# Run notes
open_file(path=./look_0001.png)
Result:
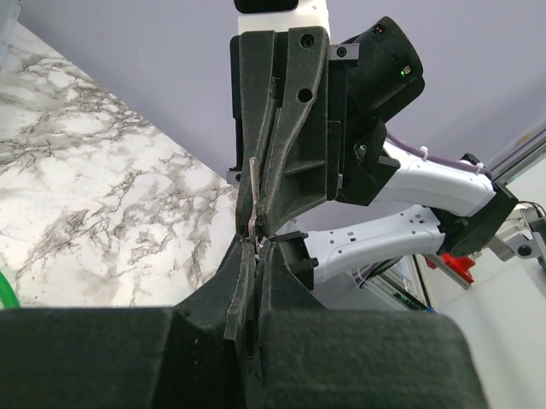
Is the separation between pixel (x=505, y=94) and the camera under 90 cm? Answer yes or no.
yes
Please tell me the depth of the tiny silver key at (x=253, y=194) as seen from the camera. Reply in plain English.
From where the picture was taken, the tiny silver key at (x=253, y=194) is about 14.9 cm away.
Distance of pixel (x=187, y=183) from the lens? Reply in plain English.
Seen from the camera, pixel (x=187, y=183) lies at a depth of 65.5 cm.
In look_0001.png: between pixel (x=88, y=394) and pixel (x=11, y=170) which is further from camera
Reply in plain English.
Comparing pixel (x=11, y=170) and pixel (x=88, y=394), the more distant object is pixel (x=11, y=170).
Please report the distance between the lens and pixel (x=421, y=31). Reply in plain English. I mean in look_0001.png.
The camera sees pixel (x=421, y=31) at a depth of 56.7 cm.
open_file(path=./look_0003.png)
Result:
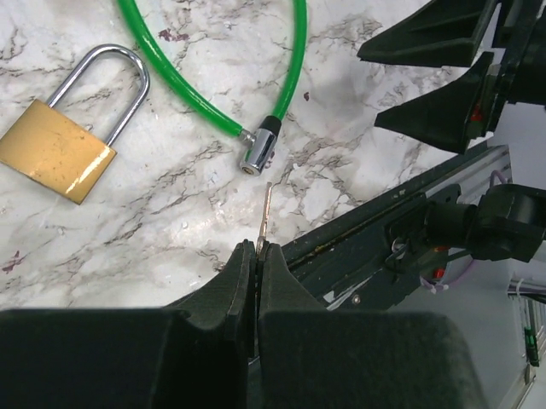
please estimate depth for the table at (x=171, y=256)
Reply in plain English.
The estimated depth of the table at (x=171, y=256) from the camera is 27.8 cm.
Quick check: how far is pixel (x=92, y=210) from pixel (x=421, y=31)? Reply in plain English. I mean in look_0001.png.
The vector from pixel (x=92, y=210) to pixel (x=421, y=31) has a length of 60.4 cm.
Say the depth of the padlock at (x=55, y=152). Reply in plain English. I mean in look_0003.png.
Relative to the camera, the padlock at (x=55, y=152) sits at a depth of 21.2 cm.
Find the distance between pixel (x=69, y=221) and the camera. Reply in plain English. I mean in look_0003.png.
Measured from the camera, pixel (x=69, y=221) is 23.3 cm away.
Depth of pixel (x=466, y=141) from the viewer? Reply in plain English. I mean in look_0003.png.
Along the camera's viewing axis, pixel (x=466, y=141) is 29.1 cm out.
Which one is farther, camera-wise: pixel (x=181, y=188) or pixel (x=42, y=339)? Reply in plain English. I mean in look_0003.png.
Ranking pixel (x=181, y=188) and pixel (x=42, y=339) by depth, the farther comes out as pixel (x=181, y=188).
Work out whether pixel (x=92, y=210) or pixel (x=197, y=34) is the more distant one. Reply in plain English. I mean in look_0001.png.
Of the two, pixel (x=92, y=210) and pixel (x=197, y=34), the farther is pixel (x=197, y=34).
